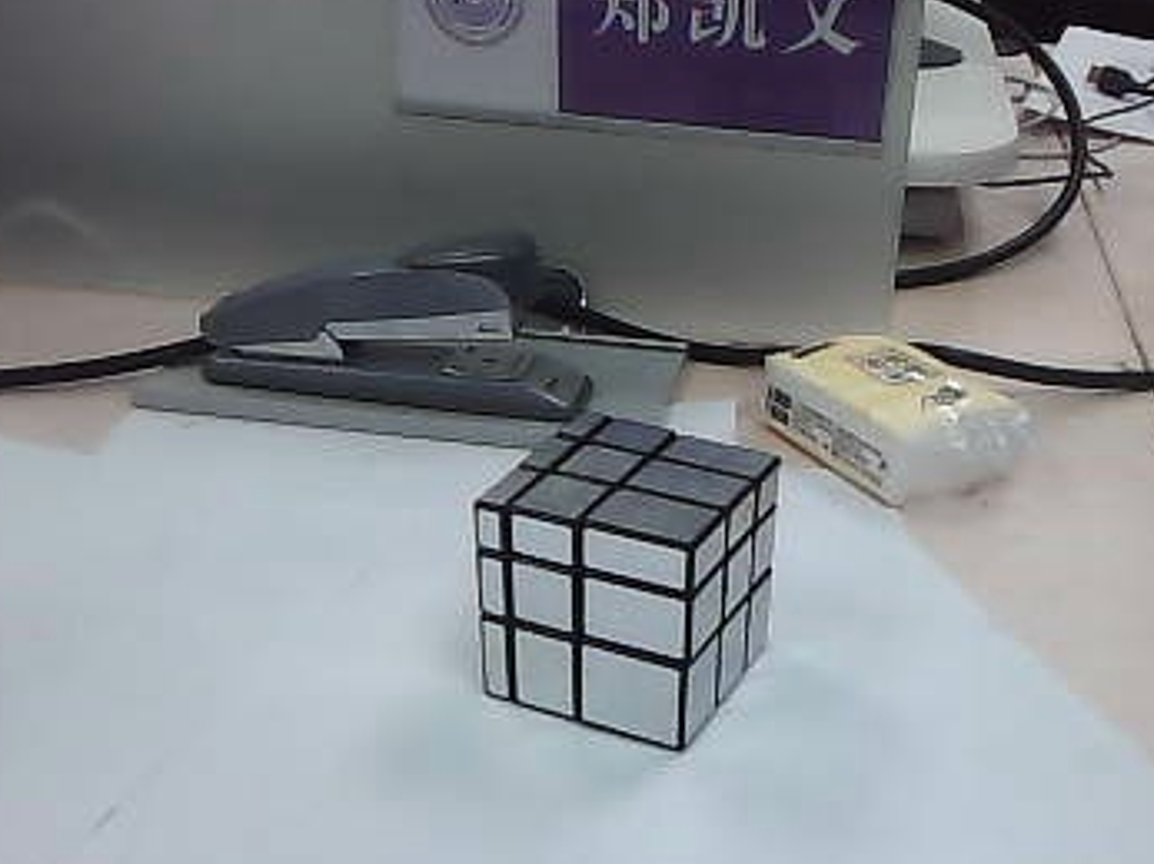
- is the coloured puzzle cube seen at (x=623, y=536) over 200 mm wide
Write 1 for yes and 0 for no.
- 0
- the depth at the grey stapler seen at (x=410, y=330)? (in millimetres) Answer in a sentence.
- The camera is separated from the grey stapler seen at (x=410, y=330) by 524 mm.
- The coloured puzzle cube seen at (x=623, y=536) is how far from the camera? (in millimetres) Answer in a sentence.
- The coloured puzzle cube seen at (x=623, y=536) lies at roughly 350 mm from the camera.
